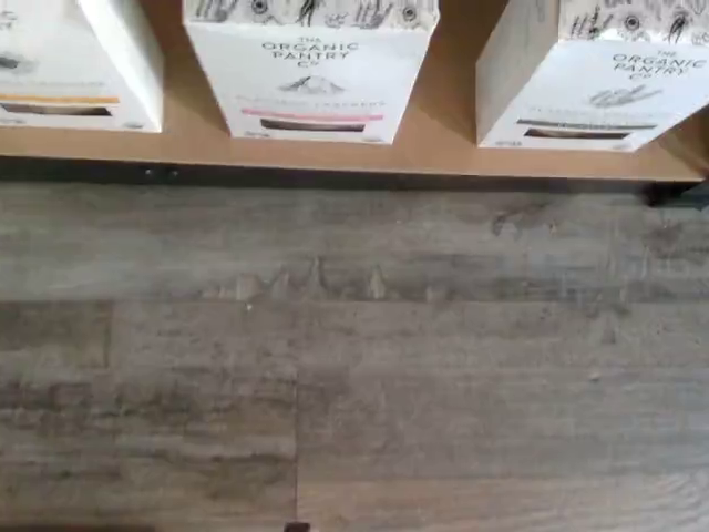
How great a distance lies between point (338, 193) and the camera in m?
0.57

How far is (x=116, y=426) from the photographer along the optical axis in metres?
0.53

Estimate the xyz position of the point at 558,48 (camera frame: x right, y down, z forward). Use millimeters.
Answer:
(97, -114, 334)

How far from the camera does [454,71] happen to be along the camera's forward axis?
50.9 centimetres

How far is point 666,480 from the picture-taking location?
0.55m

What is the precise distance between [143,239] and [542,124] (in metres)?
0.32

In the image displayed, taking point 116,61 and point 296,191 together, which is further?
point 296,191

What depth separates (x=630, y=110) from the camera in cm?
41.6

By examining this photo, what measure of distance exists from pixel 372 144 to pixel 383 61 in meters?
0.15

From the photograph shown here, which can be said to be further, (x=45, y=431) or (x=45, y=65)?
(x=45, y=431)

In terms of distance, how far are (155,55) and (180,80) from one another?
0.03 meters

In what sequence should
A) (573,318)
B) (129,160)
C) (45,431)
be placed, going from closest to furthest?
(129,160) → (45,431) → (573,318)

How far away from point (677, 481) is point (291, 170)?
40.5cm

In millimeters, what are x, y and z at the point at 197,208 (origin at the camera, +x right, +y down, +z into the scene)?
(-138, -57, 555)

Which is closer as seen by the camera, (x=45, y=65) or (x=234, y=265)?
(x=45, y=65)

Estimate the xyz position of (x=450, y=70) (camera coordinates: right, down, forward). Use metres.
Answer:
(0.066, -0.158, 0.509)

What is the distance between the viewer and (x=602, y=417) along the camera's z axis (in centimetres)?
55.7

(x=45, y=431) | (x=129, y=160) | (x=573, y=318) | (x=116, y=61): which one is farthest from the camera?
(x=573, y=318)

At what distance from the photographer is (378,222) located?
56.6cm

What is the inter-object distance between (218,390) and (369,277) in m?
0.15

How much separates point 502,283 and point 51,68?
1.210 feet

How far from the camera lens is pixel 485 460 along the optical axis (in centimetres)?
54.5

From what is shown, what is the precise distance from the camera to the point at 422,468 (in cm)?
54.0
